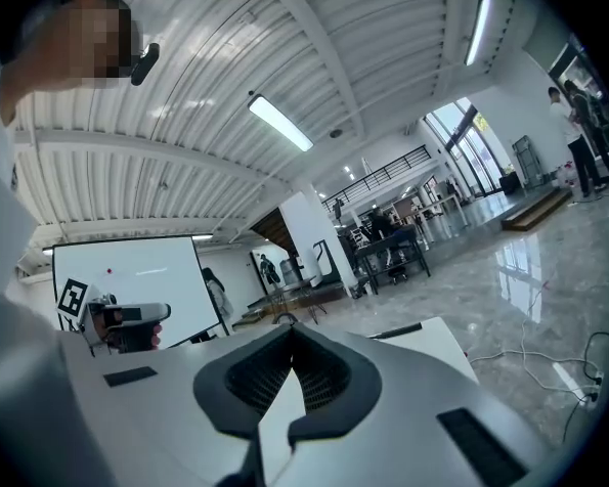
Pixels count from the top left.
how much further back is pixel (368,307) compared to pixel (185,313) Answer: 131 cm
Checking: how far is pixel (173,285) from pixel (185,313)? Answer: 26 cm
If you measured straight from pixel (382,226) to pixel (368,307) with a ruler, what would you get? Answer: 189 cm
So how far away from us is pixel (171,188) in this picture? Answer: 195 cm
What depth would a depth sensor at the camera report for pixel (173,285)? Answer: 102 cm
